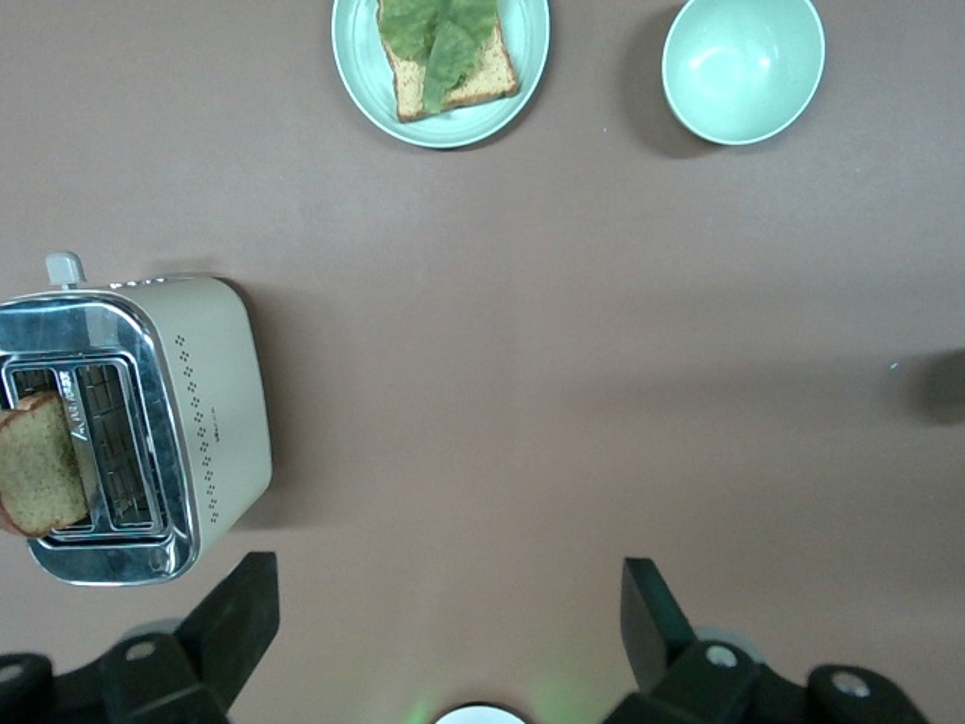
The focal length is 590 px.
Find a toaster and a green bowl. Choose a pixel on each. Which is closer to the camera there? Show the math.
Toaster: pixel (148, 361), depth: about 44.5 cm
Green bowl: pixel (742, 59), depth: about 52.4 cm
Depths: 44.5 < 52.4
Answer: toaster
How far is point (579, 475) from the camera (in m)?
0.638
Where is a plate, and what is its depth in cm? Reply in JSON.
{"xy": [359, 56], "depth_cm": 54.2}
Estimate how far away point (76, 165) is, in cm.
58.8
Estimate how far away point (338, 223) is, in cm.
59.0
